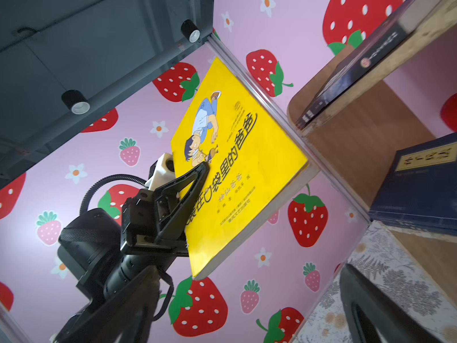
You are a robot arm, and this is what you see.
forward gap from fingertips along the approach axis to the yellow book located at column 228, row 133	13.2 centimetres
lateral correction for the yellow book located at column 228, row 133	left
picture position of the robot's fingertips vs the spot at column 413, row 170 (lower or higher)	lower
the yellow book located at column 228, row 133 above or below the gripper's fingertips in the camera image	above
